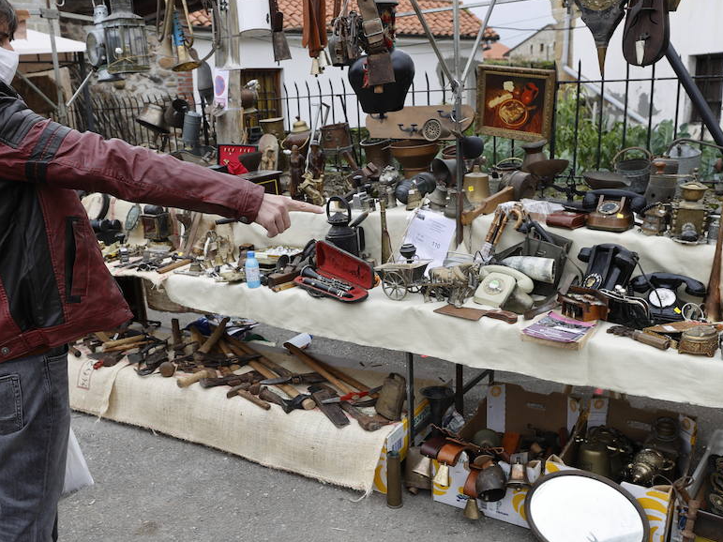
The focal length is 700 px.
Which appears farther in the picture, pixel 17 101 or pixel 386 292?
pixel 386 292

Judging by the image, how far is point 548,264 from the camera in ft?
10.5

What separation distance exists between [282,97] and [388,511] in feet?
16.9

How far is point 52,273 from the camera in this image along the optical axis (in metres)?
1.88

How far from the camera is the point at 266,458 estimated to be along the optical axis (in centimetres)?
362

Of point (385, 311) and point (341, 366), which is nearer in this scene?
point (385, 311)

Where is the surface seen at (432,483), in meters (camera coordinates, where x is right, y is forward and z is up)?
(0.33, 3.26, -1.00)

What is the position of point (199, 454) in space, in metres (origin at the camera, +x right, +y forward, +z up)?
(-0.90, 3.79, -1.02)

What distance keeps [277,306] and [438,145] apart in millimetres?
1444

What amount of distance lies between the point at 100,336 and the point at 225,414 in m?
1.31

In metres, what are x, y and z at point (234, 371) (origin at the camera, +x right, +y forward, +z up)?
(-0.75, 4.04, -0.59)

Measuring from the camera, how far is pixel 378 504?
3.28 meters

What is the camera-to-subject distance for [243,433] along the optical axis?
145 inches

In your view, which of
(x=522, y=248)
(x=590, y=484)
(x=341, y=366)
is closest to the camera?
(x=590, y=484)

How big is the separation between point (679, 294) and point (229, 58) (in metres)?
3.70

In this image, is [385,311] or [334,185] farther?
[334,185]

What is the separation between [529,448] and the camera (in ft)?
10.8

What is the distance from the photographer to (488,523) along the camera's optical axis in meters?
3.11

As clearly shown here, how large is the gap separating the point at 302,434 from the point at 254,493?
0.37m

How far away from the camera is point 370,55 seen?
146 inches

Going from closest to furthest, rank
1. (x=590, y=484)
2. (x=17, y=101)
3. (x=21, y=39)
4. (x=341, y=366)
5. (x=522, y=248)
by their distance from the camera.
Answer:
(x=17, y=101), (x=590, y=484), (x=522, y=248), (x=341, y=366), (x=21, y=39)

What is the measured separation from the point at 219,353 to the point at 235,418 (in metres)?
0.69

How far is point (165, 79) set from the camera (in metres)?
10.4
